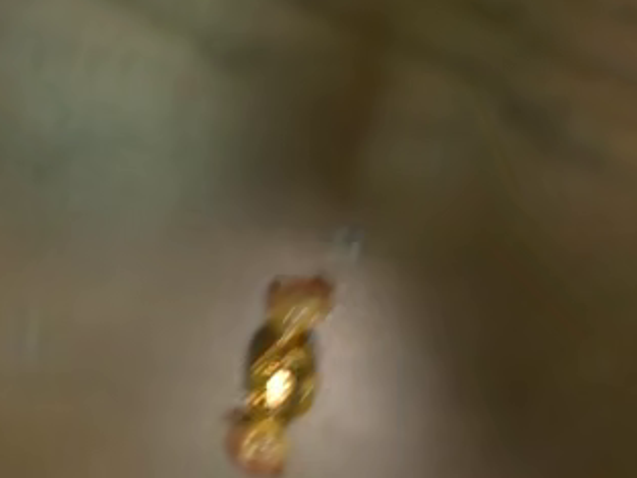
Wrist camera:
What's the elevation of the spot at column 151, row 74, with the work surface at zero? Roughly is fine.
Its height is 0 inches.
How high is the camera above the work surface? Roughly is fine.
The camera is at 7 inches.
